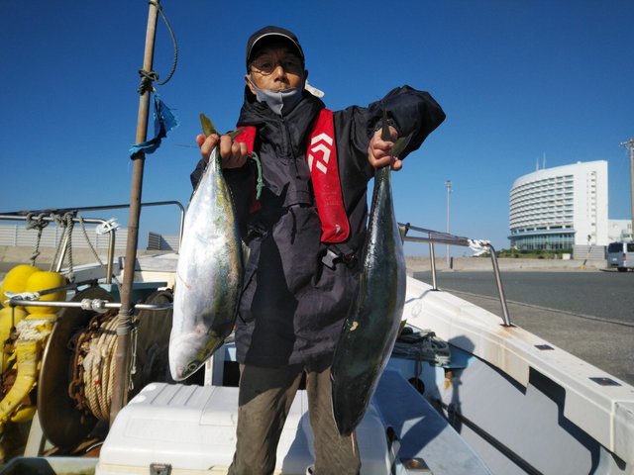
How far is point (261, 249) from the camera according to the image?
6.70 feet

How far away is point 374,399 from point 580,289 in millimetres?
18824

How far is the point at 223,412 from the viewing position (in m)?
2.47

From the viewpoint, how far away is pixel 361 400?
1.75m

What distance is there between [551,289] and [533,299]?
15.1 feet

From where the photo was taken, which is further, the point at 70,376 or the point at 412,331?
the point at 412,331

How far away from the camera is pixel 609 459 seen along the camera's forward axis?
2.29 meters

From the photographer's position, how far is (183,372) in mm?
1686

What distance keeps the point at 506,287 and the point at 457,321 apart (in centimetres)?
1659

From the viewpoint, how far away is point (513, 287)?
61.7 ft

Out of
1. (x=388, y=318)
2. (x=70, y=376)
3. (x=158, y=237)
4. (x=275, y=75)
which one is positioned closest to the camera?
(x=388, y=318)

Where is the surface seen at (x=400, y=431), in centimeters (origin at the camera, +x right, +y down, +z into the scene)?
(57, 133, 256)

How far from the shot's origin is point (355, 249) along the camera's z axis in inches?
81.1

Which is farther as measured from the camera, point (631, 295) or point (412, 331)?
point (631, 295)

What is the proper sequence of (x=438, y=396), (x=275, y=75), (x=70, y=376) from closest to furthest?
1. (x=275, y=75)
2. (x=70, y=376)
3. (x=438, y=396)

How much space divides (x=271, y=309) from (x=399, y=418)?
4.84 ft

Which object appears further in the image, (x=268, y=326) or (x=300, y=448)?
(x=300, y=448)

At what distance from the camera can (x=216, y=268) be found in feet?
5.63

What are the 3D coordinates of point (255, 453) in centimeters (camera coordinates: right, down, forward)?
(-32, 113, 195)

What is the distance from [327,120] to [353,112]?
17 centimetres

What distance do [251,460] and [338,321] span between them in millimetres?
845

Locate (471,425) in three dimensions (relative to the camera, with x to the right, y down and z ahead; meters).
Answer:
(1.52, 1.86, 3.71)

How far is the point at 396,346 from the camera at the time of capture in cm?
427
